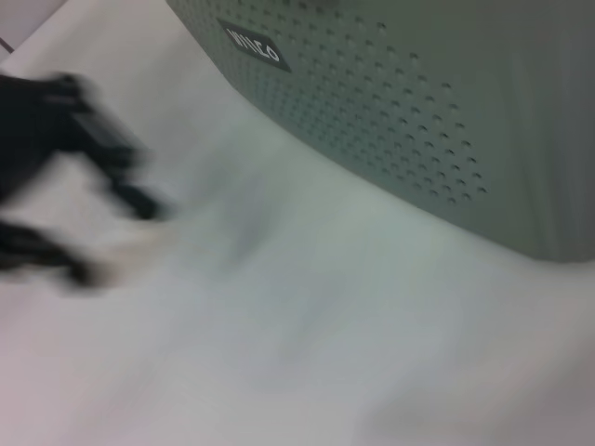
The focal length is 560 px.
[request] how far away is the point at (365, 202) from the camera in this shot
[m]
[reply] approx. 0.338 meters
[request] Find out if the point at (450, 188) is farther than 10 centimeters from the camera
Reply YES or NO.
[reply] YES
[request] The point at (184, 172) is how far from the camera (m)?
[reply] approx. 0.432 meters
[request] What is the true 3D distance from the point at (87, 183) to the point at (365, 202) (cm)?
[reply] approx. 26.6 centimeters
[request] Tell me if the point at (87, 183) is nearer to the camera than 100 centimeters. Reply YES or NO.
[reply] YES
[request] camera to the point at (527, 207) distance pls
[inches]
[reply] approx. 8.7 inches
